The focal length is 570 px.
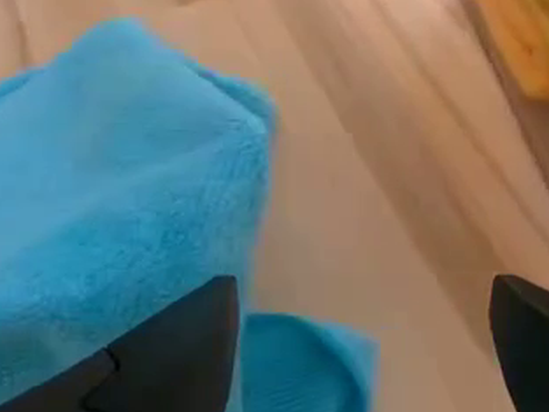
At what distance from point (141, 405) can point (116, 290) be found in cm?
7.1

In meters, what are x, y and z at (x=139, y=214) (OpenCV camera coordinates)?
(-0.031, 0.002, 0.137)

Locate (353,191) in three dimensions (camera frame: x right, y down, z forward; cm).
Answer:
(3.3, -0.6, 23.2)

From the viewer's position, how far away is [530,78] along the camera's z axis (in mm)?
233

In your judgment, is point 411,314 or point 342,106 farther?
point 342,106

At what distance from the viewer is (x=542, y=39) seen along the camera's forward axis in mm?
225

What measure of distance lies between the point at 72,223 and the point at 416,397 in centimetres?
12.3

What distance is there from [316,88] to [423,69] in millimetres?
56

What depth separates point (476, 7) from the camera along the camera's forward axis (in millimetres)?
296

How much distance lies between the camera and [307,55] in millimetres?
271

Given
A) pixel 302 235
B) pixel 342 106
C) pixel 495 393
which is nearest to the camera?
pixel 495 393

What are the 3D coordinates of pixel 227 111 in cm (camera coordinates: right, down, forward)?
(-1.2, -2.5, 15.1)

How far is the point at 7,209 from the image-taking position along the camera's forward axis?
160 mm

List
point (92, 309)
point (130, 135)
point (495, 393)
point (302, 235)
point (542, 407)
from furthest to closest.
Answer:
1. point (302, 235)
2. point (495, 393)
3. point (130, 135)
4. point (92, 309)
5. point (542, 407)

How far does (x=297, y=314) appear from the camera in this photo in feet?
0.67

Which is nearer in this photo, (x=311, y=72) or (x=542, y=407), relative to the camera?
(x=542, y=407)

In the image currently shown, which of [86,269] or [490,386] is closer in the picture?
[86,269]

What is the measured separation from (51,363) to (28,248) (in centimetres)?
3.0

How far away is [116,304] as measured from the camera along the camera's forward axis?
0.13m

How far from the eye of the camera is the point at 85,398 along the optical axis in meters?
0.06

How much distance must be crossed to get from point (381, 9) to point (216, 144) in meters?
0.18

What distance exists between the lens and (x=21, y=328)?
0.13 meters

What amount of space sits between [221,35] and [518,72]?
0.14 meters
